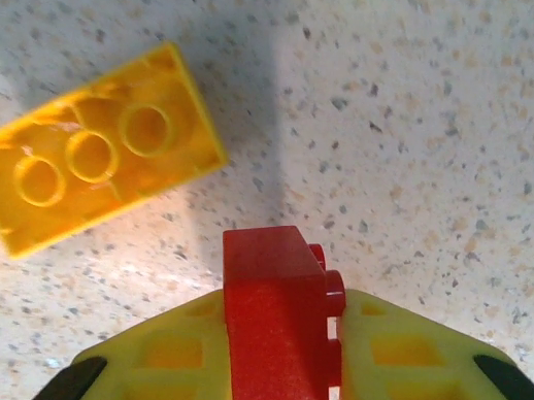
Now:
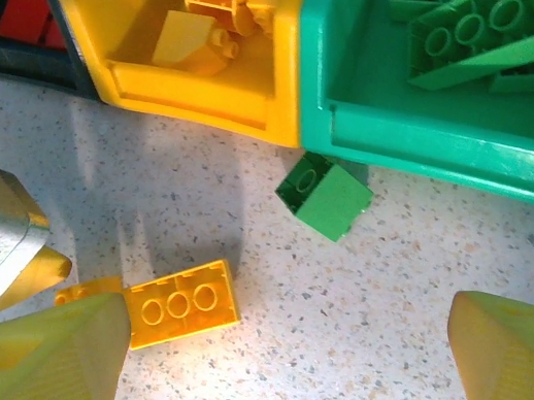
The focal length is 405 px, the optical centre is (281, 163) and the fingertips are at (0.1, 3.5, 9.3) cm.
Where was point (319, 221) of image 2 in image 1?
out of view
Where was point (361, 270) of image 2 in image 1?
[440, 38]
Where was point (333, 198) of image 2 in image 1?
out of view
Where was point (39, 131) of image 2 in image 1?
out of view
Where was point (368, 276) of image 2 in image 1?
[454, 48]
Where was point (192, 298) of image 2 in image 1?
[118, 138]
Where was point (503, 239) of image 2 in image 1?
out of view
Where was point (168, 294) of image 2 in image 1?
[66, 139]
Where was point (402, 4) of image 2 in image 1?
out of view
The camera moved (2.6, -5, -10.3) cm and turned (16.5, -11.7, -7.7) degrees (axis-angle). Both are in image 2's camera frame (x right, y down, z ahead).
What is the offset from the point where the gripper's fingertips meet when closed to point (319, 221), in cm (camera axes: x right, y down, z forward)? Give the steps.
Same point in image 1: out of view, so can't triangulate
Estimated depth ≈ 19.0 cm
Right of the camera = (x - centre x) × depth / focal length = (319 - 281) × 19.0 / 405 = 1.8 cm
Down from the camera = (y - centre y) × depth / focal length = (221 - 163) × 19.0 / 405 = 2.7 cm
From the fingertips = (right, down, depth) - fingertips = (1.8, 2.7, 19.0) - (0.1, 3.5, 9.3) = (1.7, -0.8, 9.7) cm
Would the fingertips close on that exact spot? no
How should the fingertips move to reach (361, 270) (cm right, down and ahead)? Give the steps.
Same point in image 1: (440, 38)
Lens distortion: small
With the camera's turn undone = (440, 38) rotated by (-16.5, 11.7, 7.7) degrees = (545, 181)
Shift in x = 545 - 361 = 184 px
Pixels from centre = 545 - 281 = 264 px
Depth = (focal length × move right - pixels from centre × move ahead) / shift = (405 × 2.6 - 264 × (-10.3)) / 184 = (1053 - (-2719.2)) / 184 = 3772.2 / 184 = 20.5 cm
Right of the camera = (x - centre x) × depth / focal length = (361 - 281) × 20.5 / 405 = 4.0 cm
Down from the camera = (y - centre y) × depth / focal length = (270 - 163) × 20.5 / 405 = 5.4 cm
From the fingertips = (right, down, depth) - fingertips = (4.0, 5.4, 20.5) - (0.1, 3.5, 9.3) = (3.9, 1.9, 11.2) cm
Would the fingertips close on that exact spot? no
